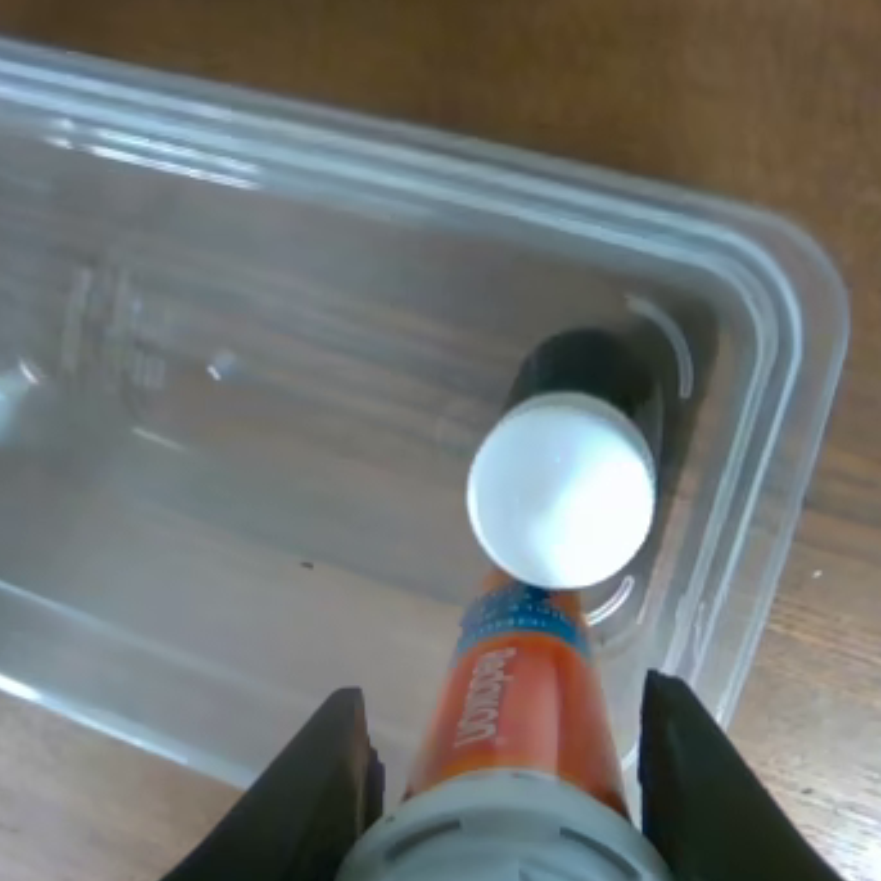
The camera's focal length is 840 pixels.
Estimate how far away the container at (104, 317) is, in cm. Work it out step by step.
Actual size ≈ 22.4 cm
Edges: (125, 737), (263, 99)
Size in pixels = √((263 - 125)² + (737 - 99)²) = 653 px
Distance = focal length × actual size / size in pixels = 840 × 22.4 / 653 = 28.8 cm
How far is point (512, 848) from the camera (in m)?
0.07
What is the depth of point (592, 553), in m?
0.13
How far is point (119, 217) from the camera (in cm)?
27.5
